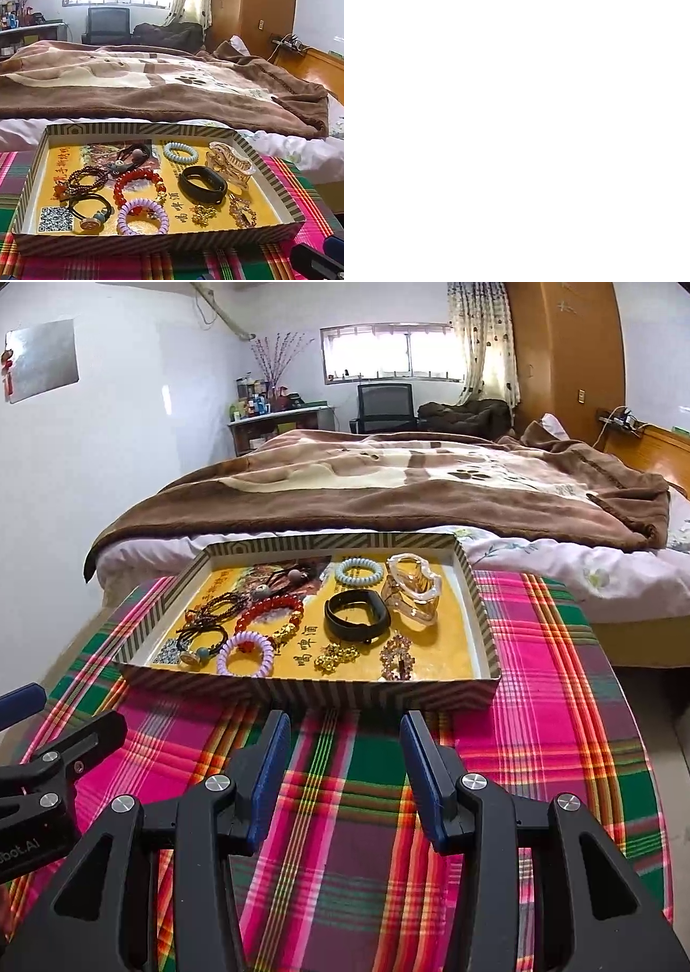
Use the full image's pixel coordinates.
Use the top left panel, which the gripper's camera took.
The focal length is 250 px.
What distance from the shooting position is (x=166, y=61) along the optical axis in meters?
1.532

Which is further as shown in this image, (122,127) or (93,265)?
(122,127)

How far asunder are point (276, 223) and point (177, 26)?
8.139 ft

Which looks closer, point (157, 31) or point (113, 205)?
point (113, 205)

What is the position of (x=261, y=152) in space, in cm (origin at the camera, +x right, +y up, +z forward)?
(23.9, -2.0, 64.1)

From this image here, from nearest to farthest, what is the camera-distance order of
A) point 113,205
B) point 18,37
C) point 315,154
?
1. point 113,205
2. point 315,154
3. point 18,37

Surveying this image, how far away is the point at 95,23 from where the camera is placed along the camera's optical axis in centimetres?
232.9

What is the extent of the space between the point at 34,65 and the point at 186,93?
614mm

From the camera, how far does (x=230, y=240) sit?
9.47 inches

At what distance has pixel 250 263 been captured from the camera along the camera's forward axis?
238 mm

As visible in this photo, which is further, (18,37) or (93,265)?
(18,37)

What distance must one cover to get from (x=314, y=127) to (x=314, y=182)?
0.305 meters

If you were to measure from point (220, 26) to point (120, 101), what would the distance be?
2.002 meters

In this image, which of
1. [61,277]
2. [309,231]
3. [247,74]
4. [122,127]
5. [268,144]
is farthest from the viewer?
[247,74]

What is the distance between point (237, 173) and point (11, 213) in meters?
0.289

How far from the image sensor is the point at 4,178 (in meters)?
0.284

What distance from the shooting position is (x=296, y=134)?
32.64 inches

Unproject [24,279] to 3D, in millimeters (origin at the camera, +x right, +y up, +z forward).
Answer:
(-128, -119, 167)

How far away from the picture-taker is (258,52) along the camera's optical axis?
202.0 cm

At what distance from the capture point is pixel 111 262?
20.8 centimetres

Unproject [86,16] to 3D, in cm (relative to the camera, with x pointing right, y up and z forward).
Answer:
(-78.8, 137.5, 235.6)

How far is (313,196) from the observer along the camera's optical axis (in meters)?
0.388

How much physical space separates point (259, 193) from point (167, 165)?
0.144m
